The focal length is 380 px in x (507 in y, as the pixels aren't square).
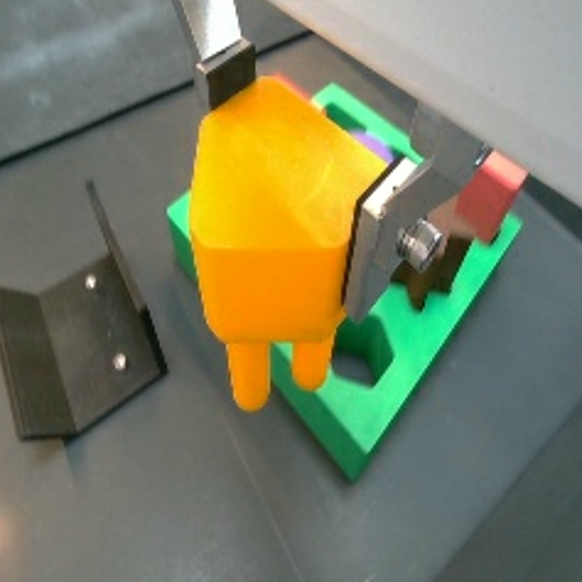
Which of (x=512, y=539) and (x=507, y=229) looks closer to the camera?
(x=512, y=539)

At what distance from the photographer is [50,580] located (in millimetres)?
247

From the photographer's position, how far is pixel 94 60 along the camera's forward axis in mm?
458

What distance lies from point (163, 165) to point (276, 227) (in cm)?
36.4

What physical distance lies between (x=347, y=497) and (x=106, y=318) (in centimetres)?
23.3

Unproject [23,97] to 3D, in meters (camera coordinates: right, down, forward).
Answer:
(-0.310, -0.169, 0.429)

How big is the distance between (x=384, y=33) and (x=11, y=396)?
308 millimetres

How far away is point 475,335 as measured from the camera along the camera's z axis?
0.355m

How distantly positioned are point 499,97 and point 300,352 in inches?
5.01

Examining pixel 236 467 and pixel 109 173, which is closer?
pixel 236 467

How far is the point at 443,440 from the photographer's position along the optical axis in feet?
1.009

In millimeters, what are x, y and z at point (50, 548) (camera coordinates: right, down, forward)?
(-167, 135, 255)

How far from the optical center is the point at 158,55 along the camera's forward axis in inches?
19.27

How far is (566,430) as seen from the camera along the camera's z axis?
30.5 centimetres

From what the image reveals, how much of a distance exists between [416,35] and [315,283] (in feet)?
0.212

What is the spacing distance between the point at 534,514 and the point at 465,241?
14.6cm

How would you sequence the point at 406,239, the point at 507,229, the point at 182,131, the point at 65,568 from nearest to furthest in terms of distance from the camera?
the point at 406,239 < the point at 65,568 < the point at 507,229 < the point at 182,131

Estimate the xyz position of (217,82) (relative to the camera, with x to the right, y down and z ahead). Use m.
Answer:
(-0.027, -0.058, 0.141)

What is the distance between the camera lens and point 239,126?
0.461 ft

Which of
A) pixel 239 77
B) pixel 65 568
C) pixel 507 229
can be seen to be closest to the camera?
pixel 239 77

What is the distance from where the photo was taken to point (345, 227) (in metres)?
0.118

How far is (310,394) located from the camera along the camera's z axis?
10.83 inches
